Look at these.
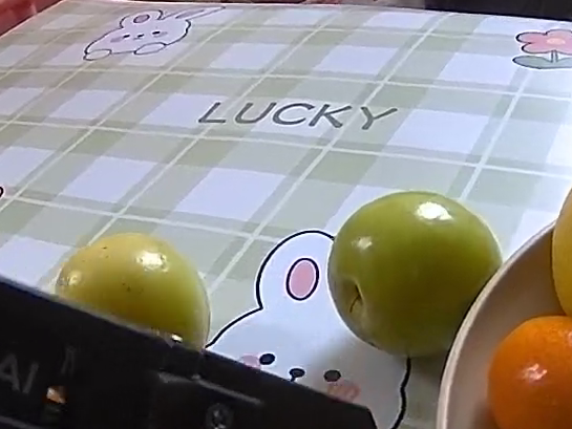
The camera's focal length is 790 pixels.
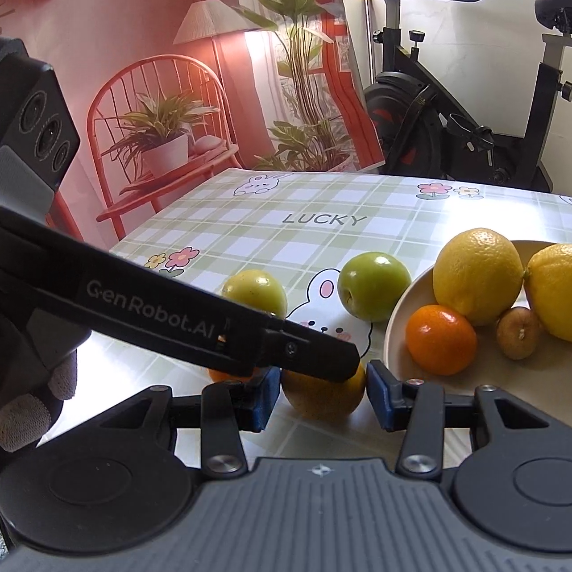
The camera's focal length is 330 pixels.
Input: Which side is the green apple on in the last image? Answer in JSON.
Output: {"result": "right"}
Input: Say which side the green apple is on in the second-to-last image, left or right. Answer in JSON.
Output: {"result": "right"}
